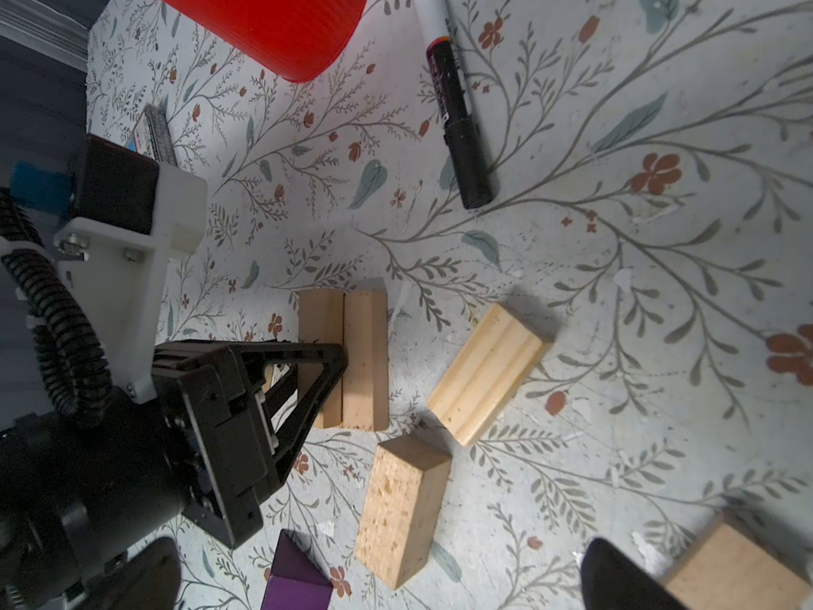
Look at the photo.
Prompt: If the gripper were to line up with the purple block at <300, 589>, would it shift left or right?
A: right B: left
Response: B

Prompt: How far past the fingertips, in the pointing direction, is the purple block at <300, 589>?
A: 6.8 inches B: 3.9 inches
Response: B

Prompt: From the tips of the fingers, how far forward along the approach axis is the grooved block at <411, 467>?
A: 3.2 inches B: 2.1 inches
Response: A

Prompt: how much do we translate the arm in the plane normal to the approach direction to target the black marker
A: left: 1.7 inches; down: 3.0 inches B: right: 1.7 inches; down: 3.0 inches C: right: 1.7 inches; up: 3.0 inches D: left: 1.7 inches; up: 3.0 inches
Response: C

Prompt: Where does the grooved block at <411, 467> sit laterally compared with the fingertips (inches)?
Response: right: 0.6 inches

